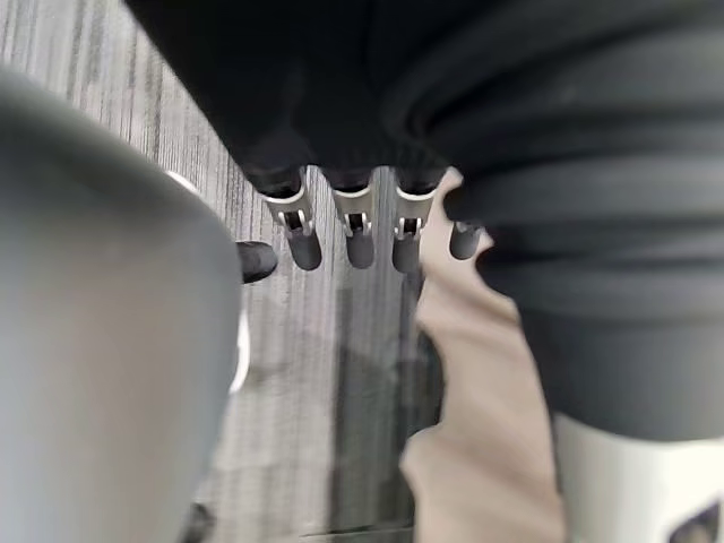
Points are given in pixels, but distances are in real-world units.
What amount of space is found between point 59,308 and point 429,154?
0.117 metres

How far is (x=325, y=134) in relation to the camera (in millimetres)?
81

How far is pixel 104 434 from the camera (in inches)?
4.31

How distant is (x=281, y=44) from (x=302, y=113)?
0.055 ft

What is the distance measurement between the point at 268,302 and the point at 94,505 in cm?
49.8

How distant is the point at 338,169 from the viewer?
0.315ft

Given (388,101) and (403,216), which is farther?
(403,216)

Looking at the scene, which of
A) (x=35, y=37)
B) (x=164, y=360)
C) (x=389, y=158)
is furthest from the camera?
(x=35, y=37)

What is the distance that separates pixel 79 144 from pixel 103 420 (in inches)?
3.69

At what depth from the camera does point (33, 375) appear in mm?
97

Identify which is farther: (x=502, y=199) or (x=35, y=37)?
(x=35, y=37)

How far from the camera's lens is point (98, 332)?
11.2 cm

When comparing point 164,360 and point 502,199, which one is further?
point 164,360

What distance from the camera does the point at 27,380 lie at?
0.095 metres

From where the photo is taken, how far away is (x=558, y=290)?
0.198 feet

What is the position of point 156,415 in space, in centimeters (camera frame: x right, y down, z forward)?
(-7.9, 4.9, 12.6)

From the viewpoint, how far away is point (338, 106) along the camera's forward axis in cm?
7.2

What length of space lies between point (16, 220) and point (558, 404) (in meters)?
0.152

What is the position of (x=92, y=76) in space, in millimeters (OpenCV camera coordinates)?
(-447, -330, 545)

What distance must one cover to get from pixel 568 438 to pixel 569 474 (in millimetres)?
10

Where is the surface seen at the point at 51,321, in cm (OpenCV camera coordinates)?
(-9.5, 1.2, 10.2)

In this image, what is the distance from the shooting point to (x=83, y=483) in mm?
103

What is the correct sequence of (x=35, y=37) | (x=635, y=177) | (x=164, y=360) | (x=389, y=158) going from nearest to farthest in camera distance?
1. (x=635, y=177)
2. (x=389, y=158)
3. (x=164, y=360)
4. (x=35, y=37)
